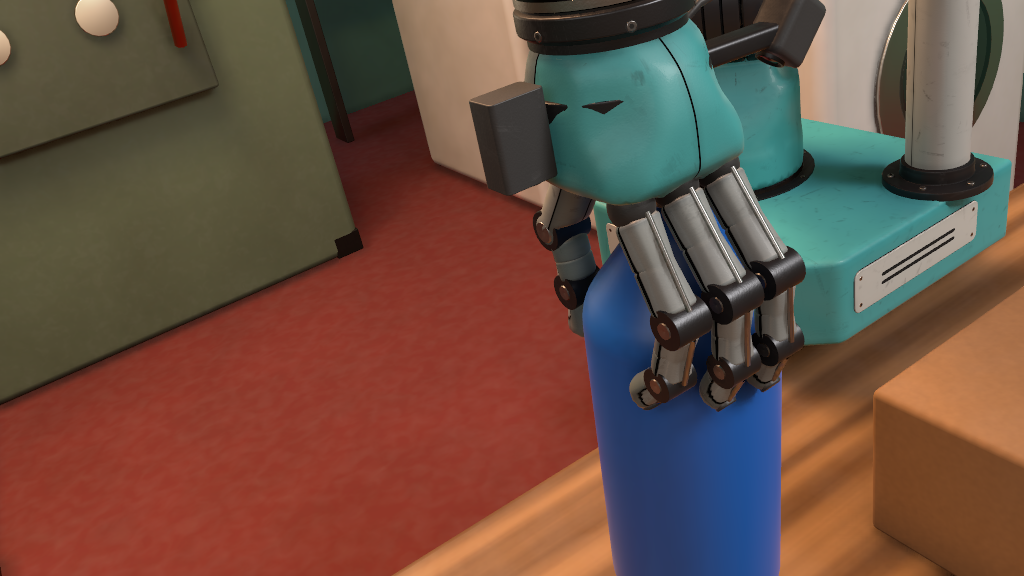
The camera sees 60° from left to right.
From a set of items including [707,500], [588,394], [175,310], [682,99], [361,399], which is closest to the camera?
[682,99]

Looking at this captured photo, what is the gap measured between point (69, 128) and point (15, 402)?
2.797 feet

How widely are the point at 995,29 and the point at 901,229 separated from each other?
1.694 metres

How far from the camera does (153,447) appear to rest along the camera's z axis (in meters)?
2.286

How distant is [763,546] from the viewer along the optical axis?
38.5 cm

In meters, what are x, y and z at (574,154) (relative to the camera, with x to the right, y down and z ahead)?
(0.020, -0.043, 0.283)

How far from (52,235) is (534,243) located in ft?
4.740

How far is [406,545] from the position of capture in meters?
1.799

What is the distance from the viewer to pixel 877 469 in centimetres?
58.7

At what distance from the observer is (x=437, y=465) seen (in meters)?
2.001

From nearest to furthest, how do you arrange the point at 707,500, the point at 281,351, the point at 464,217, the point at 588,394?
the point at 707,500, the point at 588,394, the point at 281,351, the point at 464,217

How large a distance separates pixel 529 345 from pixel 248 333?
939 millimetres

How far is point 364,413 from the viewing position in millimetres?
2236

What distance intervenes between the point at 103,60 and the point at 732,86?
7.003ft

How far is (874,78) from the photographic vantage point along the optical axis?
1925 millimetres

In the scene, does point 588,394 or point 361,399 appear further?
point 361,399

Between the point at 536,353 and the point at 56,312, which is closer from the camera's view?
the point at 536,353

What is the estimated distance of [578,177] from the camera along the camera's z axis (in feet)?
0.939

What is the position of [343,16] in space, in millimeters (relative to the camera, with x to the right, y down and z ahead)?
(-857, -1382, 4486)

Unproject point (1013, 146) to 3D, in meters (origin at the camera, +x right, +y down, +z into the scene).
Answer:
(1.328, -0.375, 2.334)

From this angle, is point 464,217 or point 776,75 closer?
point 776,75

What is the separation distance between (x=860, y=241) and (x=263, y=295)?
8.183 ft

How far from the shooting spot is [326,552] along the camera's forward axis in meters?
1.826
